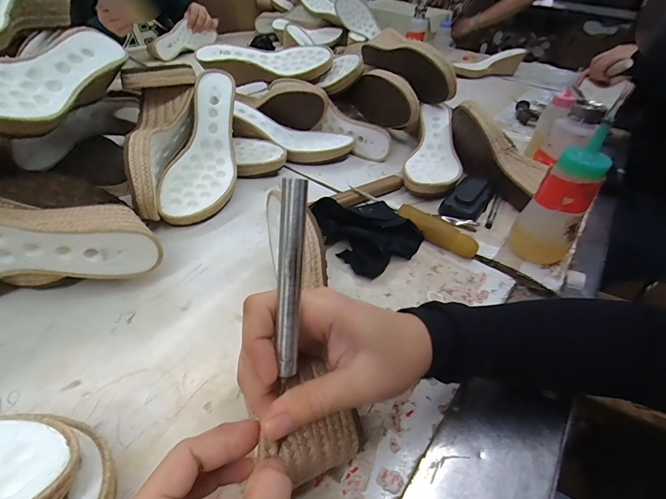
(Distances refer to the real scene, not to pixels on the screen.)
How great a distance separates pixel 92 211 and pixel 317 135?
378 mm

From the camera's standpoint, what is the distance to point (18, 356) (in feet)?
0.896

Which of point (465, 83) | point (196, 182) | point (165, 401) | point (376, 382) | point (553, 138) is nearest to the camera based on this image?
point (376, 382)

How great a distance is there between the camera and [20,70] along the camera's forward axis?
0.339 meters

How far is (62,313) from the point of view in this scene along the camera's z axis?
0.989 ft

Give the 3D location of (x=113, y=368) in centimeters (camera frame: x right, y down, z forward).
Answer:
(-17.3, 9.4, 27.1)

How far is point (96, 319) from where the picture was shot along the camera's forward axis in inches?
11.94

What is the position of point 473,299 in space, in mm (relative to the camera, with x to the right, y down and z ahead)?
(147, 52, 362)

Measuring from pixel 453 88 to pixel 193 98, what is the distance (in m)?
0.405

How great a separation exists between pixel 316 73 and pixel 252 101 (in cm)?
12.3

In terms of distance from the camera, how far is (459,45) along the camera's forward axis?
139.3 centimetres

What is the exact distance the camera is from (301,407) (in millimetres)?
179

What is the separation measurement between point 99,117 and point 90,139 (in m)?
0.034

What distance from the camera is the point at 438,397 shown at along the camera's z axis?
0.889 ft

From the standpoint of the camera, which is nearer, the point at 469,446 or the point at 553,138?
the point at 469,446

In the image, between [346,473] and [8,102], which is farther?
[8,102]

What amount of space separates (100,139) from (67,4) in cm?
17.5

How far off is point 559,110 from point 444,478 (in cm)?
55.8

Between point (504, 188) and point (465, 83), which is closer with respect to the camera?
point (504, 188)

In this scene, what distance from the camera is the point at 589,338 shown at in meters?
0.268

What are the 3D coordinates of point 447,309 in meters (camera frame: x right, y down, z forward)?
(0.082, 0.043, 0.246)

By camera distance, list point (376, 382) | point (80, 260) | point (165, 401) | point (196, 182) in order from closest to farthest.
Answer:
point (376, 382), point (165, 401), point (80, 260), point (196, 182)

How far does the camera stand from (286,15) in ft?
3.830
